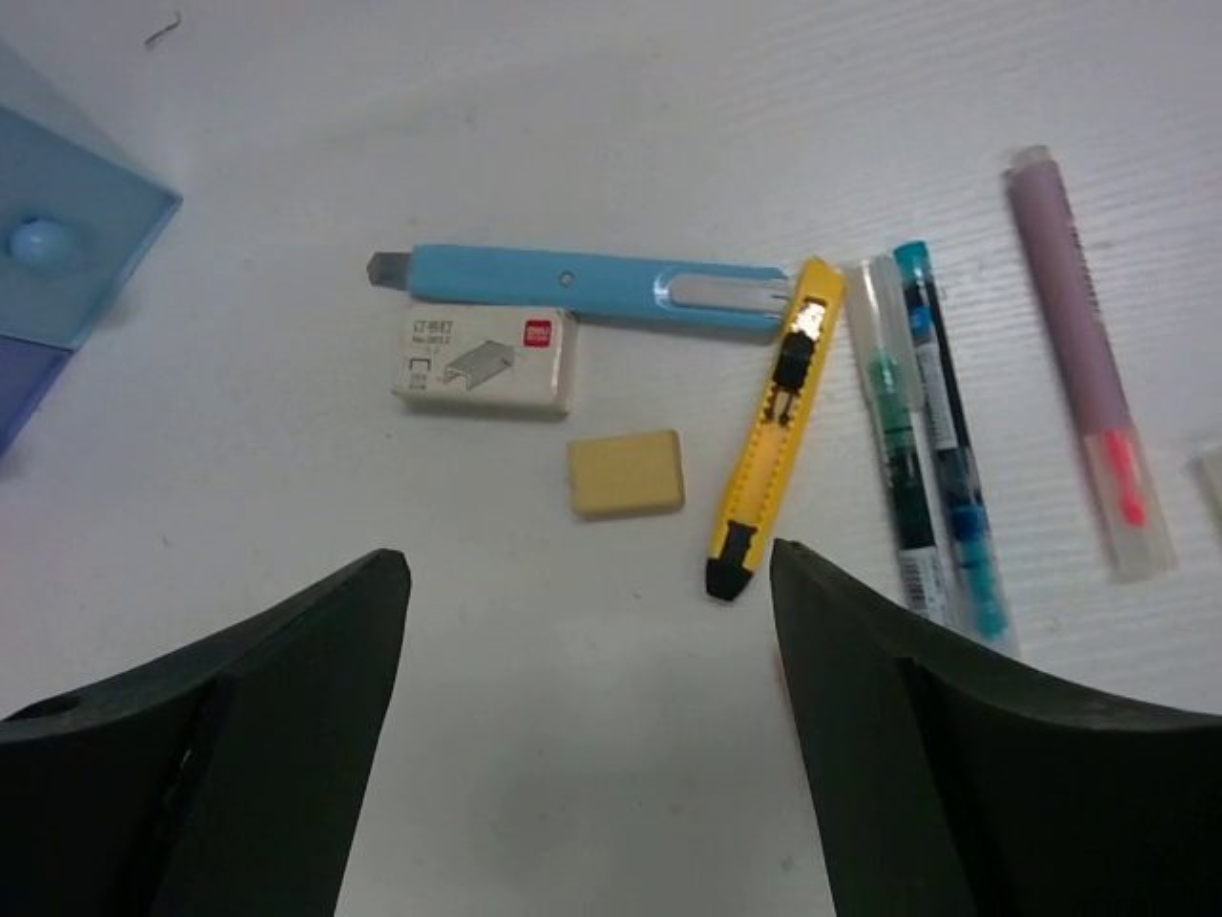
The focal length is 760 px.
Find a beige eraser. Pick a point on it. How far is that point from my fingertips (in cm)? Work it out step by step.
Where the fingertips would meet: pixel (587, 562), depth: about 14.9 cm
Beige eraser: pixel (621, 476), depth: about 22.2 cm
Ahead = object depth - fingertip depth = 22.2 - 14.9 = 7.3 cm
Right of the fingertips: about 0.7 cm
Down from the fingertips: about -1.6 cm
Distance = sqrt(ahead^2 + right^2 + down^2) = sqrt(7.3^2 + 0.7^2 + (-1.6)^2) = 7.5 cm
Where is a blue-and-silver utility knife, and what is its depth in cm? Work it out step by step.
Location: (739, 297)
Edges: (577, 315), (582, 254)
Span in pixels = sqrt((582 - 577)^2 + (315 - 254)^2) = 61 px
True span: about 1.9 cm
Distance = focal length * true span / span in pixels = 760 * 1.9 / 61 = 23.7 cm
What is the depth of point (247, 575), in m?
0.263
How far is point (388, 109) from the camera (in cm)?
26.4
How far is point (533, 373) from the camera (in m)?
0.228
